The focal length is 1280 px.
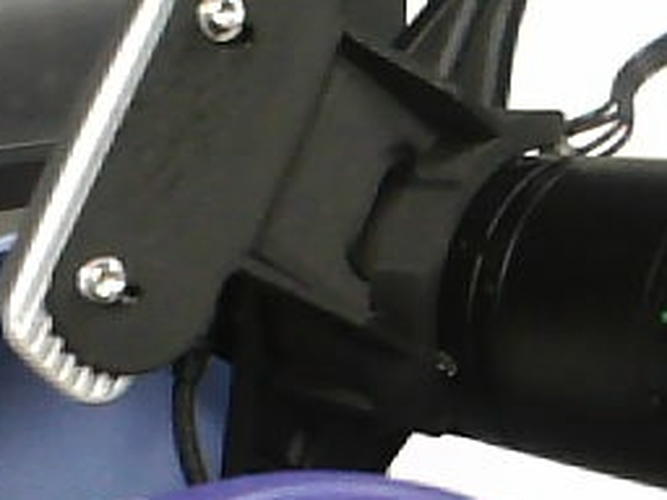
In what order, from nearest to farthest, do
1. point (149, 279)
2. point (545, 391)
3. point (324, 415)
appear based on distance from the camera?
point (149, 279)
point (545, 391)
point (324, 415)

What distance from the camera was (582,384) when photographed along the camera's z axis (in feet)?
0.67

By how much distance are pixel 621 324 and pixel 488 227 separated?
0.097 ft

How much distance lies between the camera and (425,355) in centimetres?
21.7

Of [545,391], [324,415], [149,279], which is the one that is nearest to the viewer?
[149,279]

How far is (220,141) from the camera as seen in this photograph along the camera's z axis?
7.31 inches

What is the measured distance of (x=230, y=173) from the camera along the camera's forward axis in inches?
7.33

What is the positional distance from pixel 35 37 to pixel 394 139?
0.942 feet

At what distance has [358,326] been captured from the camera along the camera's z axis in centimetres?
20.6

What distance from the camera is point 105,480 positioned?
341 mm

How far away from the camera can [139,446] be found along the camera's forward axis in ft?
1.13

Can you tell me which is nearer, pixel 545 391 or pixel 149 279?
pixel 149 279

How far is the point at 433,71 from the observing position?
0.679 feet

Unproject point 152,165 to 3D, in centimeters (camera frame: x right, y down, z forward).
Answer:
(-2.6, -1.2, 18.3)

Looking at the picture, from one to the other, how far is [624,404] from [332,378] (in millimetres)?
53

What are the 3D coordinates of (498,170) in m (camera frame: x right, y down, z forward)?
(0.028, -0.014, 0.221)

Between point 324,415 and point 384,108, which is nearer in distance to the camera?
point 384,108

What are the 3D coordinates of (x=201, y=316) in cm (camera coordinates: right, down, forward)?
(-1.9, 1.0, 18.7)

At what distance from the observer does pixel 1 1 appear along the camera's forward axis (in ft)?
1.48

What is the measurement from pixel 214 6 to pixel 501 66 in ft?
0.23

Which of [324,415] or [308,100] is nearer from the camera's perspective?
[308,100]

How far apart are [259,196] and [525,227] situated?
0.05m
